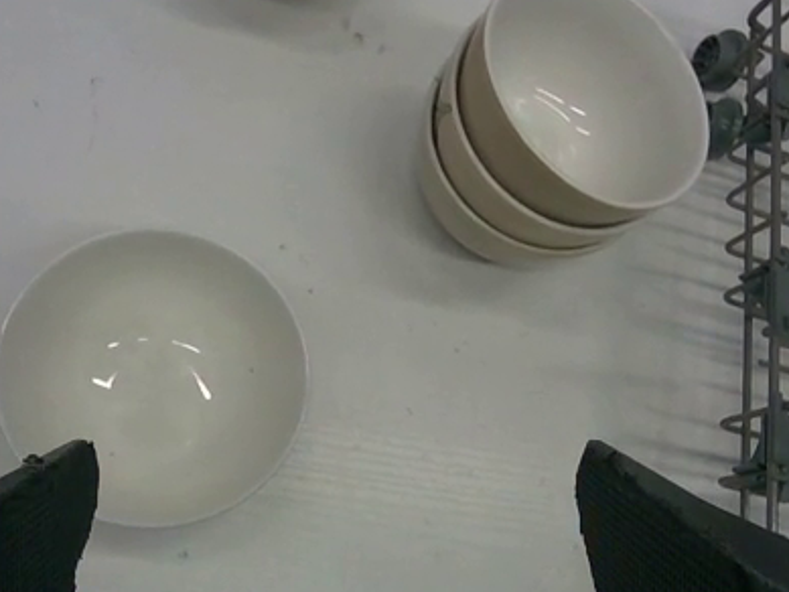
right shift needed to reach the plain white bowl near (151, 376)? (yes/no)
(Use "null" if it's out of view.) No
